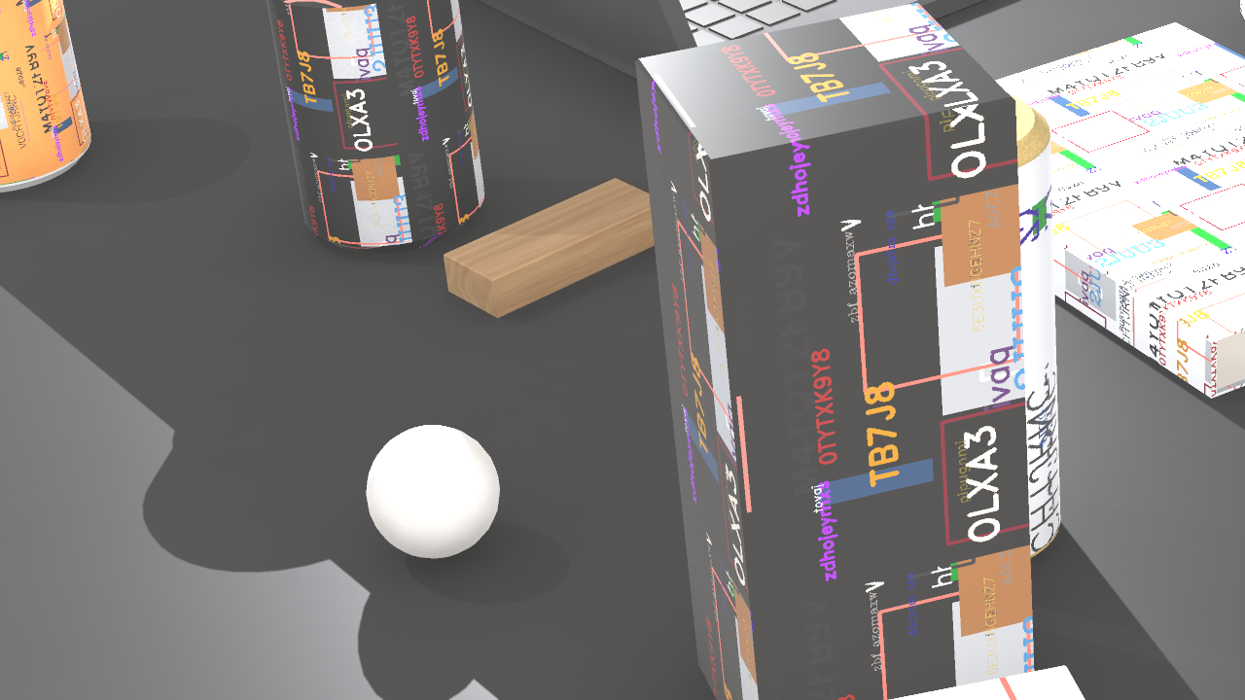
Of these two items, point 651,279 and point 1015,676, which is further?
point 651,279

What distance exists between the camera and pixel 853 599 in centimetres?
70.7

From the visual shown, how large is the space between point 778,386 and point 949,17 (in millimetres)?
516

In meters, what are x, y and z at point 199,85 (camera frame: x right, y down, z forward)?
(-0.176, -0.111, 1.174)

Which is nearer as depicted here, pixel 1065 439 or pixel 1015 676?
pixel 1015 676

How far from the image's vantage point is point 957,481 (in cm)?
69.9

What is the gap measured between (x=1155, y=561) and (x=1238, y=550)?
2.4 cm

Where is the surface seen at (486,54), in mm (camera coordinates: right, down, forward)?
(-57, -123, 1172)

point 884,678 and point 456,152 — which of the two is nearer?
point 884,678

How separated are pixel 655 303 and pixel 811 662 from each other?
0.28m

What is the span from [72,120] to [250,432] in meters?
0.24

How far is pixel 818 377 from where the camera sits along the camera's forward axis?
67.4cm

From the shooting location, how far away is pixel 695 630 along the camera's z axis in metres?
0.78

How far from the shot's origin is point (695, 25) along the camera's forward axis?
1146 mm

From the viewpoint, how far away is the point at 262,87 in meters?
1.17

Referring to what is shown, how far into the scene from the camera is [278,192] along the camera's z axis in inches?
42.41

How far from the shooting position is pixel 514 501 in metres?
0.87
